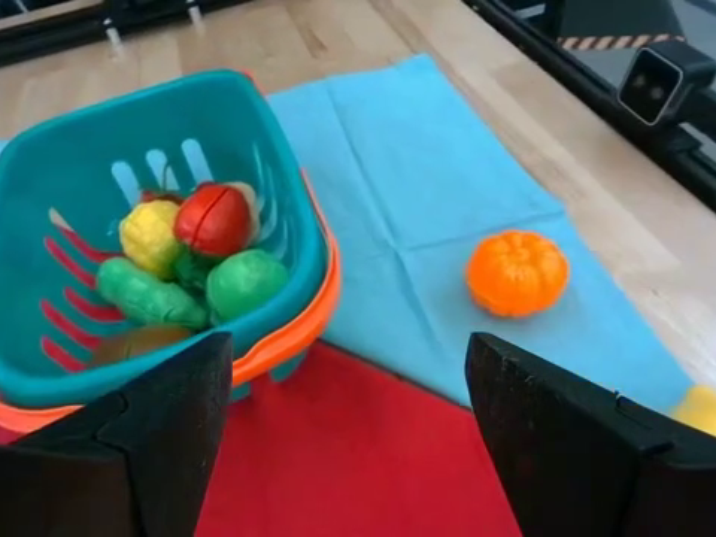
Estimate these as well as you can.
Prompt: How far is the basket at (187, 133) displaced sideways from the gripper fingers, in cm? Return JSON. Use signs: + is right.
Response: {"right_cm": -10.1}

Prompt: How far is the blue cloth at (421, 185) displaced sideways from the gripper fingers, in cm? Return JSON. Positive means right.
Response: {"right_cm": 7.3}

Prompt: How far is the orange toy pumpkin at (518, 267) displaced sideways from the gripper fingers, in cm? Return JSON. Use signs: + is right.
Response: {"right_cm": 10.2}

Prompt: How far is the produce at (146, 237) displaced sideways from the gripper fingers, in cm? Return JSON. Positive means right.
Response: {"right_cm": -11.5}

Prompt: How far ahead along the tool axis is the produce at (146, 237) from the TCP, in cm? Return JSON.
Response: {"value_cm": 20.3}

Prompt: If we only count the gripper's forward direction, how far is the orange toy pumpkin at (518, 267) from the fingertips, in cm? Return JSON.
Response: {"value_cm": 14.8}

